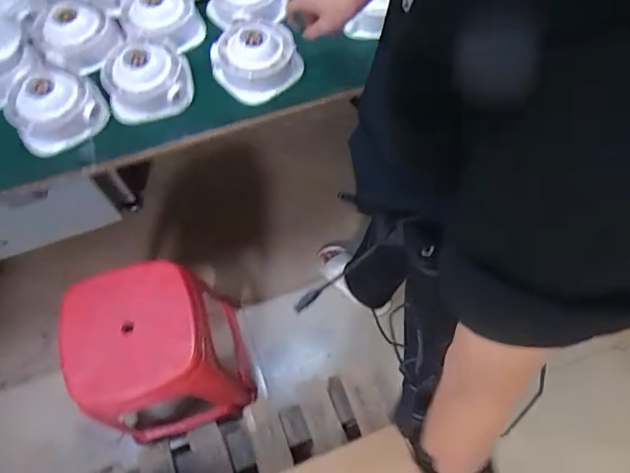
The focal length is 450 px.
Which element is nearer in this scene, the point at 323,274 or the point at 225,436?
the point at 225,436

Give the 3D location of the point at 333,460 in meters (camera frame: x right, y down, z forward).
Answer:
(0.042, 0.499, 1.013)

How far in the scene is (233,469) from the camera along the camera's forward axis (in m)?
1.075

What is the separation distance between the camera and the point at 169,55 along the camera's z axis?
2.431ft

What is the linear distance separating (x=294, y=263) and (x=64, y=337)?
0.747 meters

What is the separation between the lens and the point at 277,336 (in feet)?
4.384

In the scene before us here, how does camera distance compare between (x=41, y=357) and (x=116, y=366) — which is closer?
(x=116, y=366)

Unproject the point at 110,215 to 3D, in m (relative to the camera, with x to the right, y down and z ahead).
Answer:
(-0.602, -0.062, 1.338)

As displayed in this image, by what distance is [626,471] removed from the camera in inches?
44.18

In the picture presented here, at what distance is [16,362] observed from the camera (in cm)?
118.6

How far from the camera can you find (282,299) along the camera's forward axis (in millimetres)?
1415

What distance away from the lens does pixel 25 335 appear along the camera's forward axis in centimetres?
120.6

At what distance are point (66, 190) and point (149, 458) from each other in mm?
685

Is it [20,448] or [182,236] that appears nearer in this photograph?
[20,448]

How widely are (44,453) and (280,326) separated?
0.670 metres

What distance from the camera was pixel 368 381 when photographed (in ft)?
3.806

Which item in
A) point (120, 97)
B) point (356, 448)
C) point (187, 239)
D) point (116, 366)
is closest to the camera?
point (120, 97)

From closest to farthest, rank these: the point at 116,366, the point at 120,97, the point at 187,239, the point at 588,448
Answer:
the point at 120,97 < the point at 116,366 < the point at 588,448 < the point at 187,239

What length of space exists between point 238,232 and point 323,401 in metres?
0.615

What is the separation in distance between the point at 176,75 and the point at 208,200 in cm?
81.0

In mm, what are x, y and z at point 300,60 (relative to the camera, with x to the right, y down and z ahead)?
(-25, -304, 787)

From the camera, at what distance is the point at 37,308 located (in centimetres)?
125.0

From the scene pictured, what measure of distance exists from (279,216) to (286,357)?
0.502 meters
